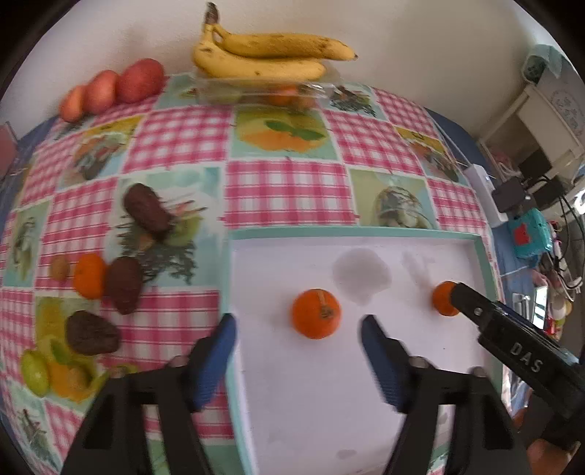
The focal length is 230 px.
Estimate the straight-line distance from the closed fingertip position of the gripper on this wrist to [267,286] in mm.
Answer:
49

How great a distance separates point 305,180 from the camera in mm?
210

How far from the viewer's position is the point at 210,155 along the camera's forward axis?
7.82 inches

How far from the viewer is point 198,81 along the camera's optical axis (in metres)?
0.176

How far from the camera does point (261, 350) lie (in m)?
0.156

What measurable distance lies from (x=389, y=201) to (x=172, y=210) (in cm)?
21.9

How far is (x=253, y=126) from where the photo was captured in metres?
0.224

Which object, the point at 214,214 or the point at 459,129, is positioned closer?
the point at 214,214

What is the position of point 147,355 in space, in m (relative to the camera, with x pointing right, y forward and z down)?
(-0.118, 0.137, 0.078)

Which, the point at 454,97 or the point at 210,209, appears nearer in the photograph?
the point at 210,209

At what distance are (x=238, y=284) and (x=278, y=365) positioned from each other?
0.069 metres

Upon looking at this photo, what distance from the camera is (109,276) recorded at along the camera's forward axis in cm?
12.5

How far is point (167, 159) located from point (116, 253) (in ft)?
0.352

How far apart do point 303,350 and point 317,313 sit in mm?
40

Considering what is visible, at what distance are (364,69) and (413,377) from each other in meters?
0.469

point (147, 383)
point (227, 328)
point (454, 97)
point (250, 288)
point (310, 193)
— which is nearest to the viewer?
point (147, 383)

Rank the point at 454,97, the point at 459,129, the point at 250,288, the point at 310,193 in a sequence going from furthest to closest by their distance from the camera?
the point at 459,129 > the point at 454,97 > the point at 310,193 > the point at 250,288

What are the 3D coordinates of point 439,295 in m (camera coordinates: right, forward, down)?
(0.139, 0.184, 0.037)

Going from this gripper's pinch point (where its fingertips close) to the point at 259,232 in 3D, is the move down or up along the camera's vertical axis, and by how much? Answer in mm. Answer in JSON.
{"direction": "up", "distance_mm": 53}

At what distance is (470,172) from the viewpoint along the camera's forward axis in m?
0.290

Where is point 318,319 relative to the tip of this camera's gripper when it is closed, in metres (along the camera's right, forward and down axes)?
(0.015, 0.012, 0.006)

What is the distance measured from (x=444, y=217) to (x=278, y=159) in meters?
0.215

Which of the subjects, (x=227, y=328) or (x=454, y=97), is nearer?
(x=227, y=328)

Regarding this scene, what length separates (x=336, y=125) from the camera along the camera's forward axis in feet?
0.834

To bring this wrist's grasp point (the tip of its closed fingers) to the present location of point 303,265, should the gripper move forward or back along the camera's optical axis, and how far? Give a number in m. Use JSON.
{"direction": "forward", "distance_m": 0.053}

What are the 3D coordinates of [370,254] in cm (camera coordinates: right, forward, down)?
(6.9, 20.0, -0.3)

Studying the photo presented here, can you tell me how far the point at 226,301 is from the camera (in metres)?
0.142
